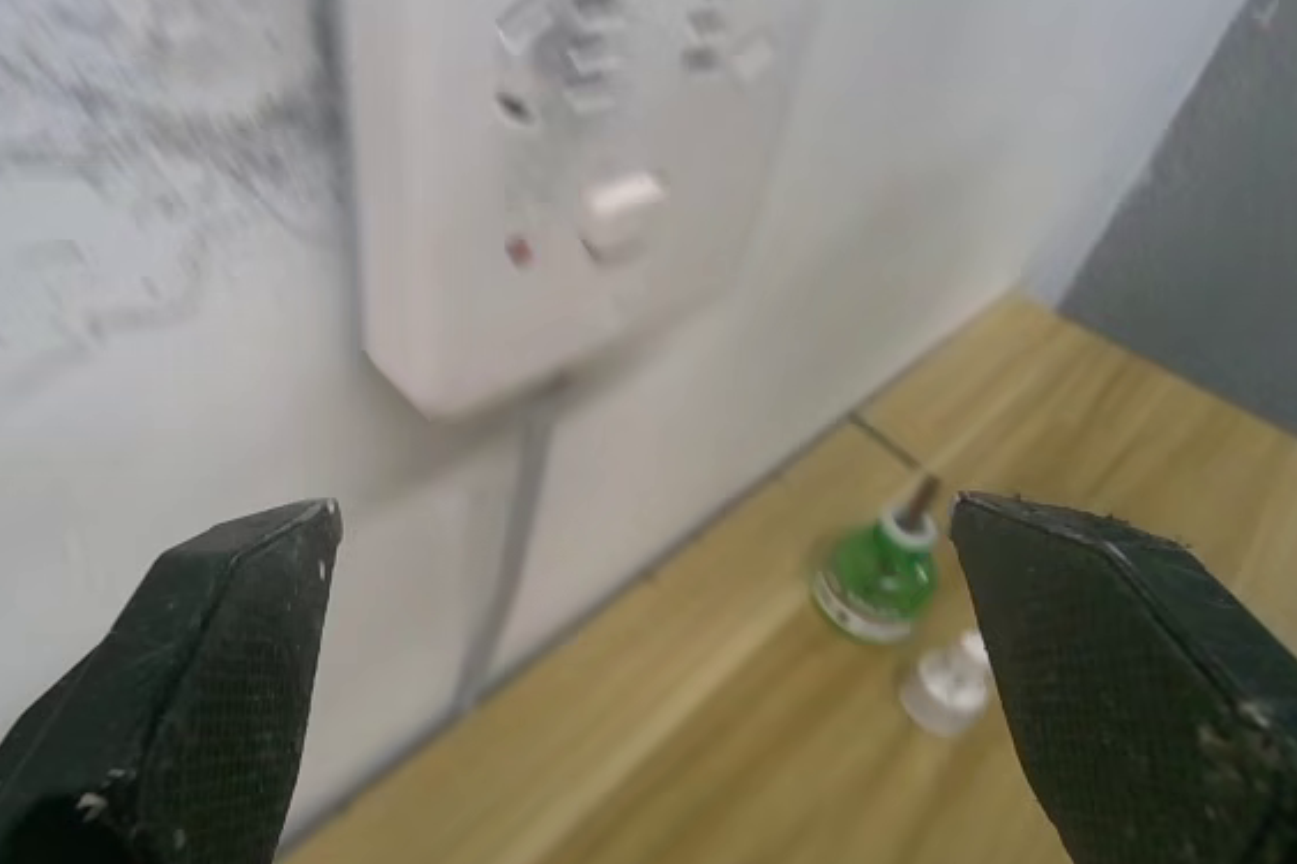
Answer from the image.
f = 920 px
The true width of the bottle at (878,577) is 1.5in.
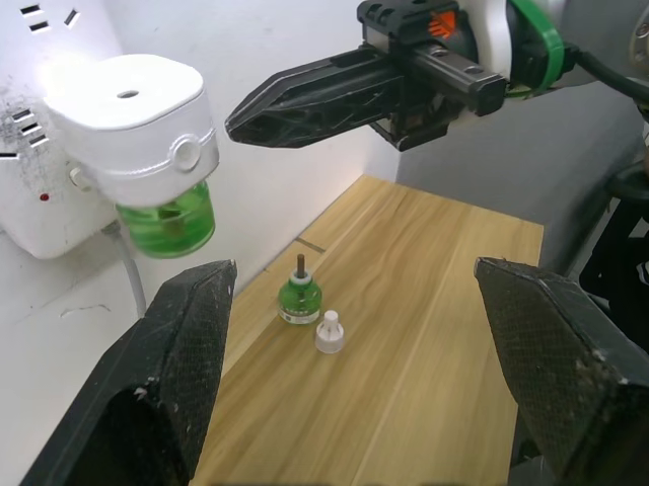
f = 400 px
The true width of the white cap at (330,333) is 1.0in.
